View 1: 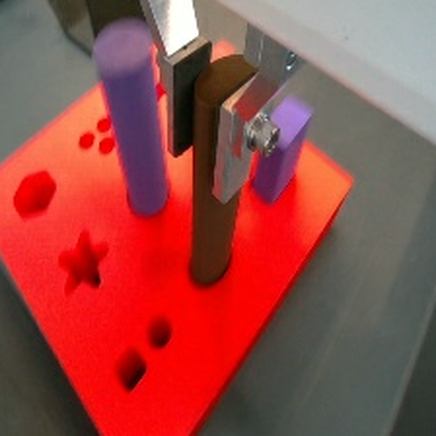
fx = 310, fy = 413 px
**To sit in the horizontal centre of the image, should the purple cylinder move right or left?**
right

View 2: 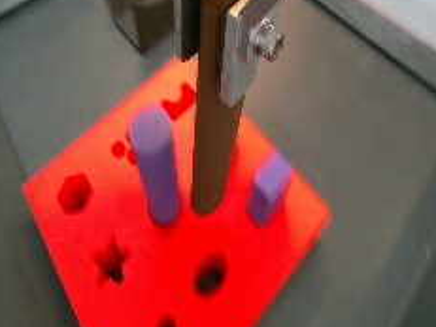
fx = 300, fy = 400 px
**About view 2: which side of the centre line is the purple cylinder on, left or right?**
left

